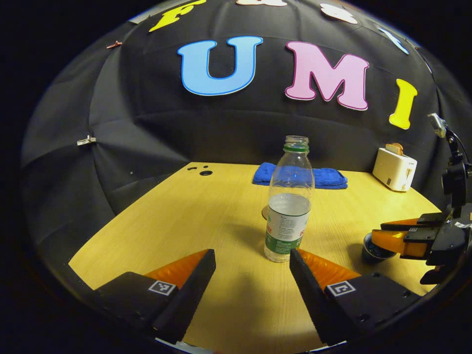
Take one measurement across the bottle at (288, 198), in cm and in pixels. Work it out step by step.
Real size ≈ 5.3 cm
Edges: (268, 195), (310, 203)
Size in pixels = √((310 − 268)² + (203 − 195)²) = 43 px
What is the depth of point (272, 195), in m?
0.19
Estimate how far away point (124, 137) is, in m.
0.52
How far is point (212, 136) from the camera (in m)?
0.58
